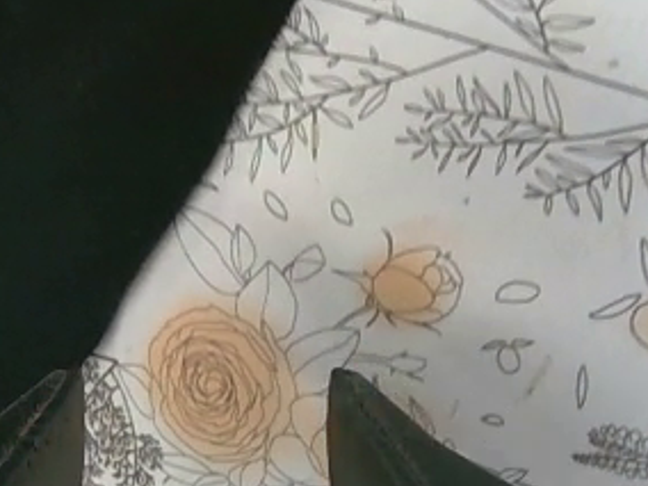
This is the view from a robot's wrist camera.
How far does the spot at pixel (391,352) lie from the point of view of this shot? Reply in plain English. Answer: 19.4 centimeters from the camera.
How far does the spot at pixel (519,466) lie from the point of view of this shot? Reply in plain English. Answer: 18.7 centimeters from the camera.
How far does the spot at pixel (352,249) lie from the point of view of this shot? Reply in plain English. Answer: 19.4 centimeters from the camera.
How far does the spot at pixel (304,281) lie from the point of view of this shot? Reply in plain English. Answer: 20.0 centimeters from the camera.
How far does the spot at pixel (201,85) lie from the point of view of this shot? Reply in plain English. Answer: 19.4 centimeters from the camera.
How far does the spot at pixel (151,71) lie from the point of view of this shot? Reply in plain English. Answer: 19.2 centimeters from the camera.
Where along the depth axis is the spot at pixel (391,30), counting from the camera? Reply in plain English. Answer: It's about 18.3 centimeters away.
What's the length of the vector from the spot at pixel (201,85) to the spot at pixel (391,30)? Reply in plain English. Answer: About 4.2 centimeters, straight-line.
